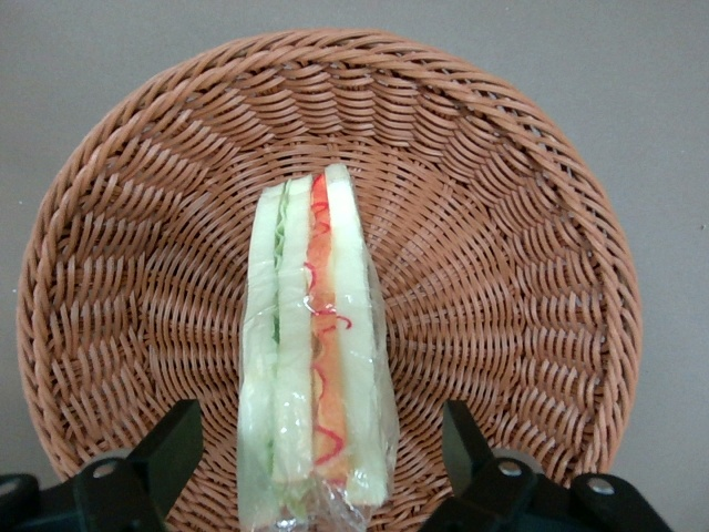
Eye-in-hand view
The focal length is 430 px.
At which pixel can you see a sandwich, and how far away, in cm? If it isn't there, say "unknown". (316, 355), 15cm
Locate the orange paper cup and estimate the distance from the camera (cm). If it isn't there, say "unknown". unknown
